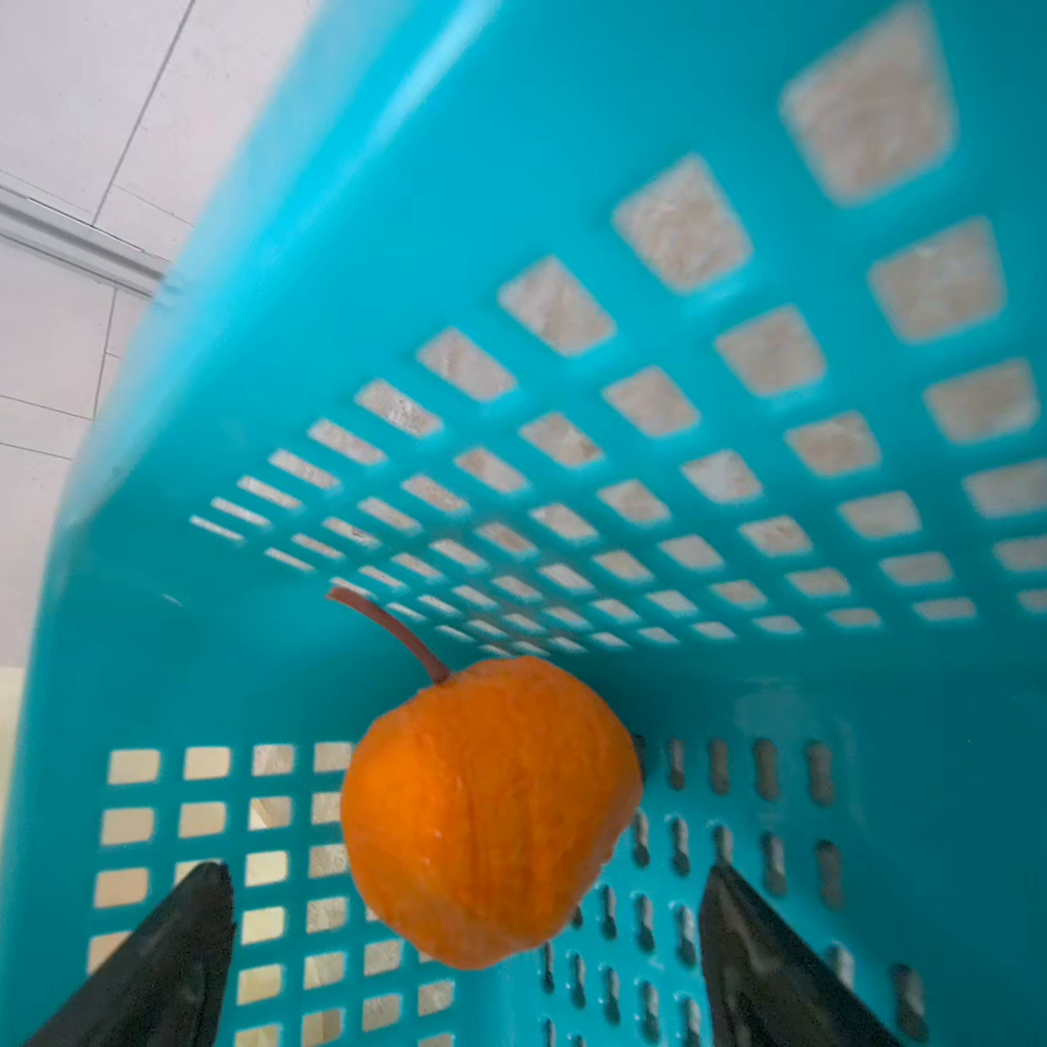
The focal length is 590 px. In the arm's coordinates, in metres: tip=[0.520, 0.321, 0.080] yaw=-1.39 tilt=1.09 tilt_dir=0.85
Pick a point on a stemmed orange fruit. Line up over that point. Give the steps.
Stemmed orange fruit: pixel (489, 817)
Going straight down, the gripper lands at: (503, 883)
Error right in the picture: about 0.000 m
Error up in the picture: about 0.010 m
Picture right, in the arm's axes = (cos(yaw), sin(yaw)) = (cos(-1.39), sin(-1.39)) = (0.180, -0.984)
Picture up, in the arm's axes = (-sin(yaw), cos(yaw)) = (0.984, 0.180)
Move = error right * picture right + error up * picture up = 0.000 * (0.180, -0.984) + 0.010 * (0.984, 0.180) = (0.010, 0.002) m
Goal = tip + move = (0.520, 0.321) + (0.010, 0.002) = (0.530, 0.323) m
Length of the move = sqrt(0.010^2 + 0.002^2) = 0.010 m
Lined up already (within 0.02 m)? 0.010 < 0.02, so yes
